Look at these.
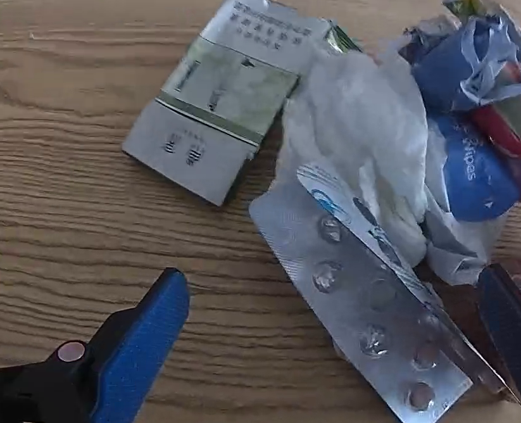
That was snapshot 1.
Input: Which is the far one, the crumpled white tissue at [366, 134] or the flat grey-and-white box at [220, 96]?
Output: flat grey-and-white box
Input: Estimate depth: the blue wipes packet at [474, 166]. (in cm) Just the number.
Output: 13.1
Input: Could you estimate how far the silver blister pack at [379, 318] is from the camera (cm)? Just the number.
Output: 12.5
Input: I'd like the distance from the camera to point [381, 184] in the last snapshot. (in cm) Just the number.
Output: 12.4
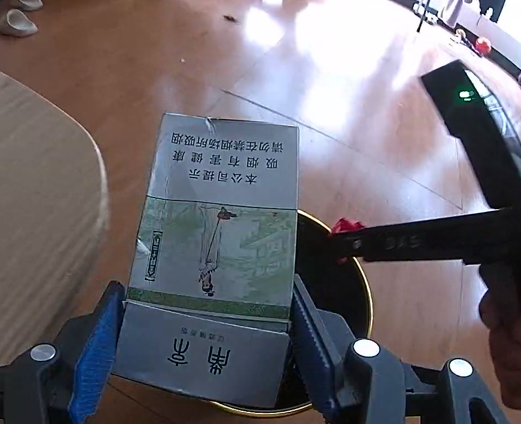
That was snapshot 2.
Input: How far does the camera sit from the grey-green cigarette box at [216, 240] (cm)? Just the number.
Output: 11.6
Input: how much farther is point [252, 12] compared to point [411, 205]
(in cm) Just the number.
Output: 57.3
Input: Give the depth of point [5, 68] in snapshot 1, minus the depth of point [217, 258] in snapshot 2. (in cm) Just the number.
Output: 9.3
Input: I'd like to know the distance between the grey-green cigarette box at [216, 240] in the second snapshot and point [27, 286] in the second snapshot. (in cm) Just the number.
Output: 8.1
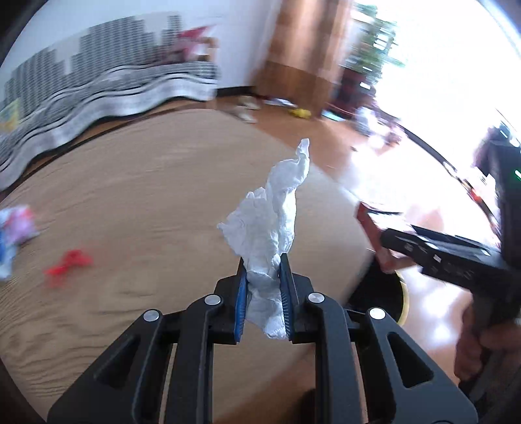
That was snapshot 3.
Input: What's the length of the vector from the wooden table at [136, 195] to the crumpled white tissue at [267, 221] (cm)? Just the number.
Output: 21.4
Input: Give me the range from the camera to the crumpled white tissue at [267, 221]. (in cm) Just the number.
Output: 11.8
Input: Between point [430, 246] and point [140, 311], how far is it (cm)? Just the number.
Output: 24.7
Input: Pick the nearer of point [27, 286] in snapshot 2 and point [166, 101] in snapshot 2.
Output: point [27, 286] in snapshot 2
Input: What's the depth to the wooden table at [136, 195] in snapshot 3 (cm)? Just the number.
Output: 23.8
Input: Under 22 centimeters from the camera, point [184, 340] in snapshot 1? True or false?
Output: True.
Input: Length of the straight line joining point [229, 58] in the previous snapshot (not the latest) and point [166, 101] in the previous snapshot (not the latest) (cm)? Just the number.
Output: 34.6
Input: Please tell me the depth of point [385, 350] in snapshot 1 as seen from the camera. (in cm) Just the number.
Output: 12.5
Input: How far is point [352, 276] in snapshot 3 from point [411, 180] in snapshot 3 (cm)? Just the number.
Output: 166.8
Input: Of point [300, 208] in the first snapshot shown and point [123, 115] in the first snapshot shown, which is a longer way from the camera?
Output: point [123, 115] in the first snapshot shown
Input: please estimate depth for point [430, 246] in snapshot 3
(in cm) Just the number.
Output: 10.3
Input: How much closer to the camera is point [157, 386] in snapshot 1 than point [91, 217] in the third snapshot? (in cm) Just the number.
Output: 6.5
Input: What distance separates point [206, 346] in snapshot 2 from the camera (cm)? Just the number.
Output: 10.5
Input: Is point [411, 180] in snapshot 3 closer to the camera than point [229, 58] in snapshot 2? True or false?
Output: False.
